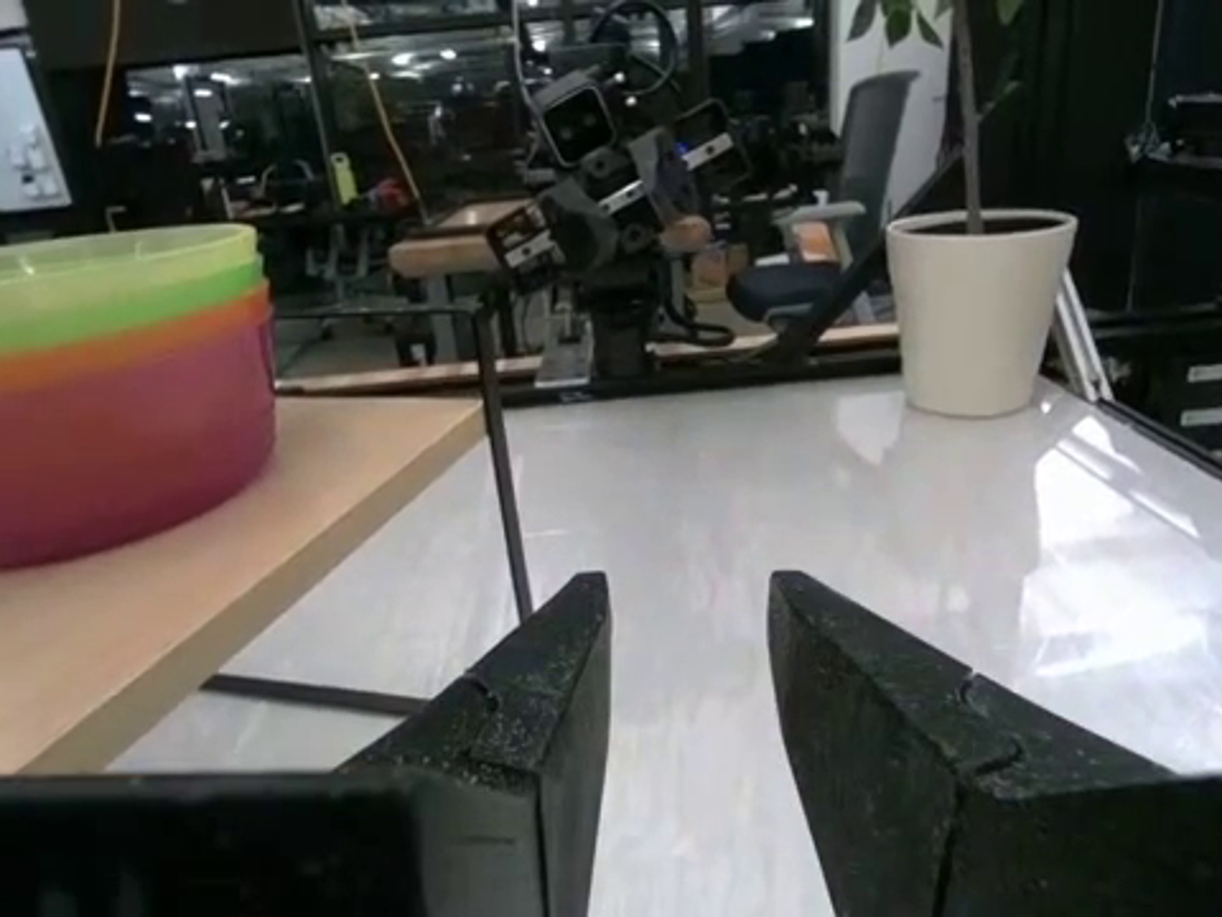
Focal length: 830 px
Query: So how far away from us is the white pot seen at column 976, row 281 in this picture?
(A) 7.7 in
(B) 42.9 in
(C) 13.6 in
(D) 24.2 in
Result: D
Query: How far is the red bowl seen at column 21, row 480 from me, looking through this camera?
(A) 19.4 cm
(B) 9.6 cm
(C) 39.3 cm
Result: A
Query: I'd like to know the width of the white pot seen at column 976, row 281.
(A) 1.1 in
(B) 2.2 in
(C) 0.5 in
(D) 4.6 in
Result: D
